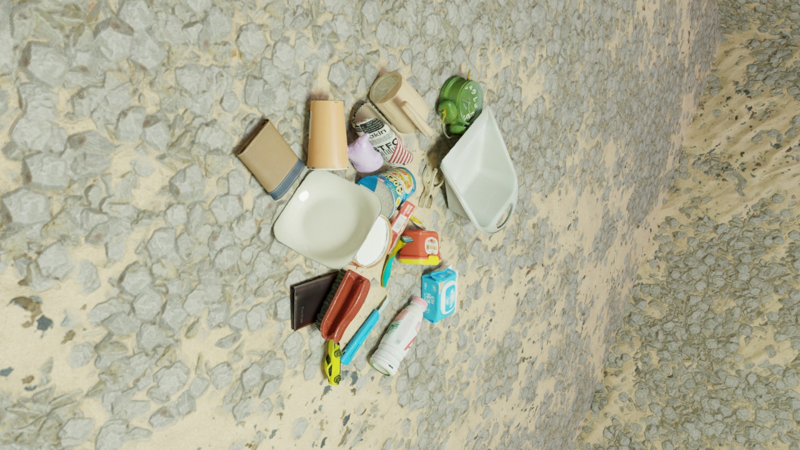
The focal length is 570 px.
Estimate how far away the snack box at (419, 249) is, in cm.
133.2
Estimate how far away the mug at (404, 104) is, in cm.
114.8
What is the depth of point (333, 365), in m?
1.190
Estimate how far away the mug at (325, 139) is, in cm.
104.2
